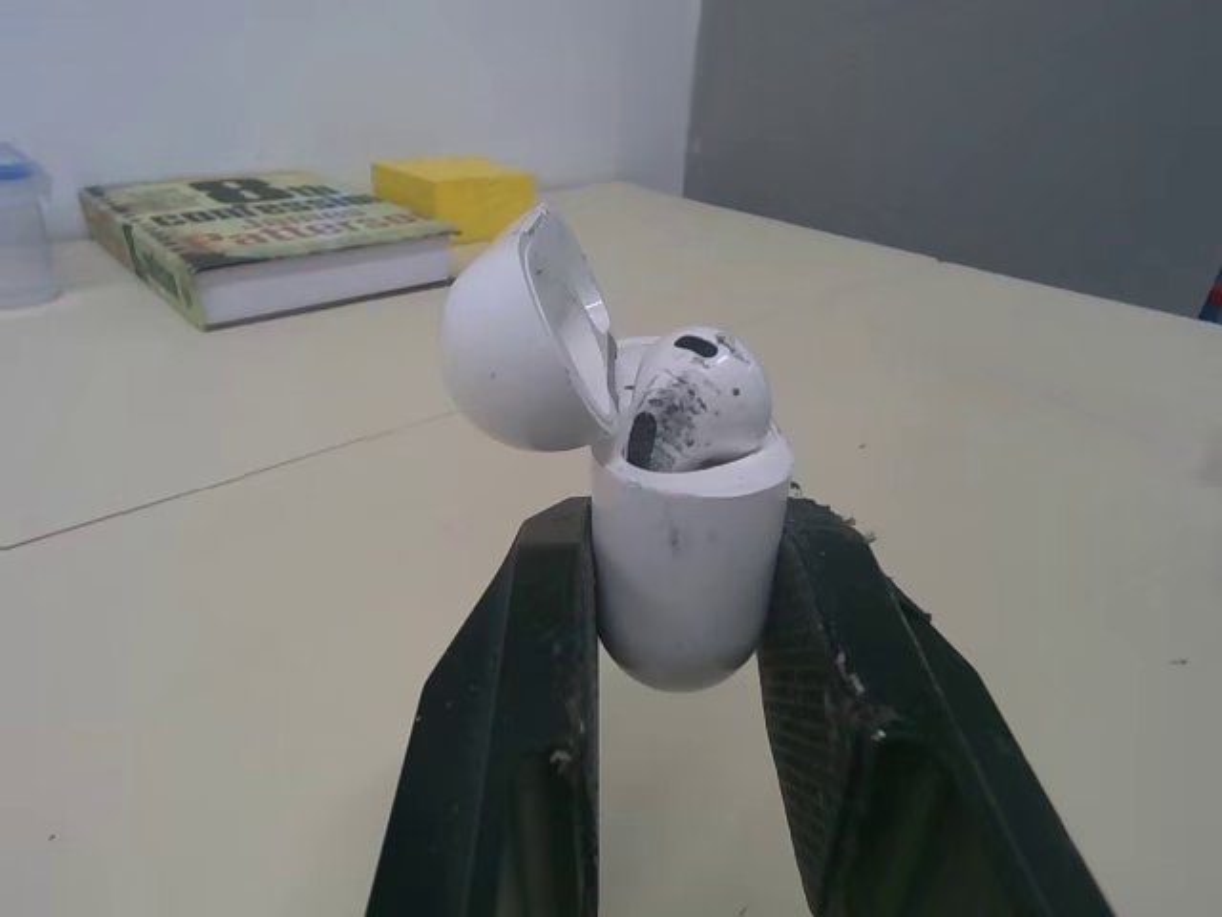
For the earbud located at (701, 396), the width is 0.5 in.
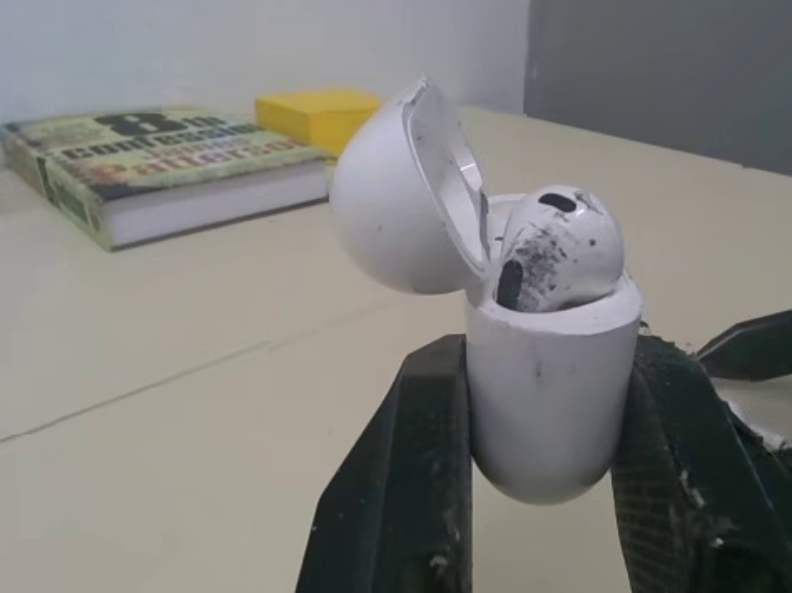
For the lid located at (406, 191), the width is 0.7 in.
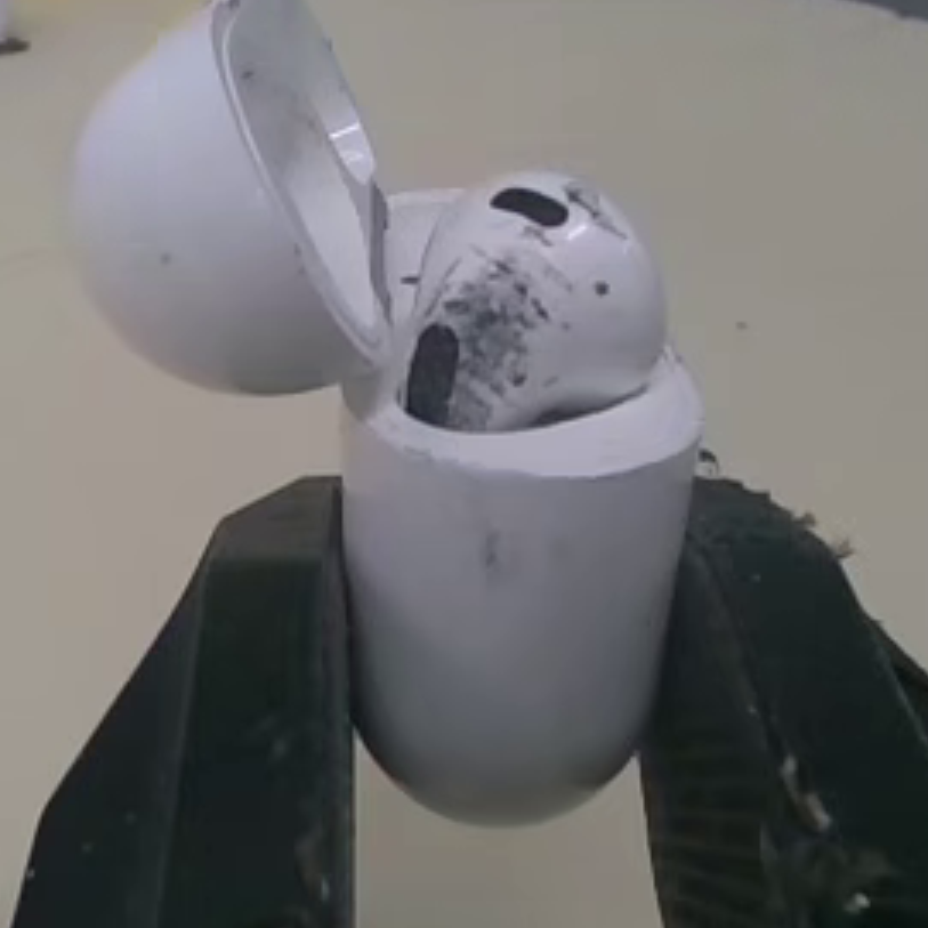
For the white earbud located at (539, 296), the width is 0.5 in.
